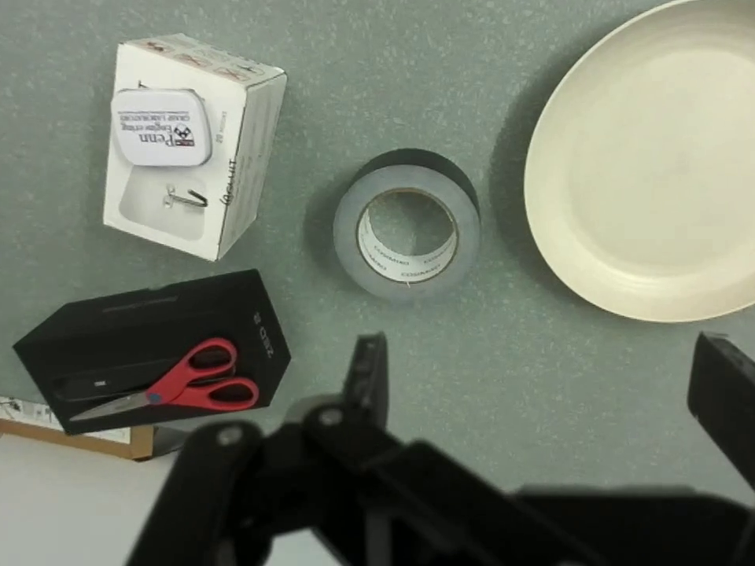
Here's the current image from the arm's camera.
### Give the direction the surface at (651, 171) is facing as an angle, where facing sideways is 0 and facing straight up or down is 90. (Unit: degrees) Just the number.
89

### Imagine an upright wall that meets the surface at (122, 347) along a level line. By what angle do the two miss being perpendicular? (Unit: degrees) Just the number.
7

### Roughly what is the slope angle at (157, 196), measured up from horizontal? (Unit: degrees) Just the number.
3

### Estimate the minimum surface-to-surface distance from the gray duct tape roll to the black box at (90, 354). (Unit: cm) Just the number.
9.6

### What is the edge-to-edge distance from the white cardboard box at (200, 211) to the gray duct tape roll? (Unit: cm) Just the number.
6.5

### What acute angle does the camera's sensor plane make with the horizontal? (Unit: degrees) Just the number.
28

